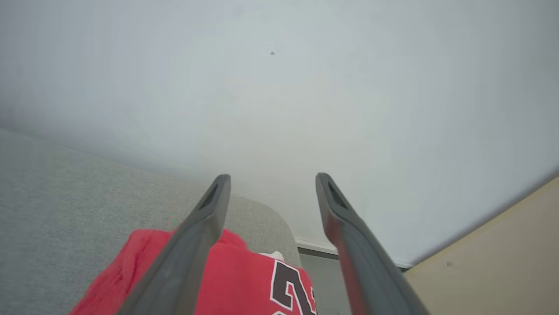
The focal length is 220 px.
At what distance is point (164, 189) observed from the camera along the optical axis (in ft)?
1.012

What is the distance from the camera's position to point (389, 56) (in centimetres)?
36.0

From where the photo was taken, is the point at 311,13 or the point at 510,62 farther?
the point at 510,62

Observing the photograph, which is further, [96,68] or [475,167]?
[475,167]

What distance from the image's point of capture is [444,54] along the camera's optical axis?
0.363m

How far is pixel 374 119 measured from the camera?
0.430 meters

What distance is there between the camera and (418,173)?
0.527 meters

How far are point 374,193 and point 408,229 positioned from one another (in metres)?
0.231

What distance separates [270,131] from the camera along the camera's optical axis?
430 millimetres

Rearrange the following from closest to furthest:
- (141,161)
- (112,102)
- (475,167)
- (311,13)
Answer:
(311,13)
(112,102)
(141,161)
(475,167)

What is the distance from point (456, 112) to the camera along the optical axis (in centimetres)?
43.0

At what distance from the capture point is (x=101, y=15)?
0.294m

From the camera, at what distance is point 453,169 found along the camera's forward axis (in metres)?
0.525

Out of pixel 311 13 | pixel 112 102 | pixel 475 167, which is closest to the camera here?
pixel 311 13

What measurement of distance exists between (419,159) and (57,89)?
28.93 inches

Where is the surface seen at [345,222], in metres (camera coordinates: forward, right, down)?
(0.079, 0.025, 0.018)

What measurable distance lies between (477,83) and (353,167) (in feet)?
0.935

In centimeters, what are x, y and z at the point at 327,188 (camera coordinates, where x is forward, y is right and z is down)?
(9.8, 2.2, 0.7)

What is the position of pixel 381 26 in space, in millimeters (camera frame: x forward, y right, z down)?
(332, 162, -235)

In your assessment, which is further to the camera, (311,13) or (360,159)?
(360,159)

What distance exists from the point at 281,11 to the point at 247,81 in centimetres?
11.5

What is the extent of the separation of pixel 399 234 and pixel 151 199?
27.65 inches

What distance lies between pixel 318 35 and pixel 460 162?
464 millimetres
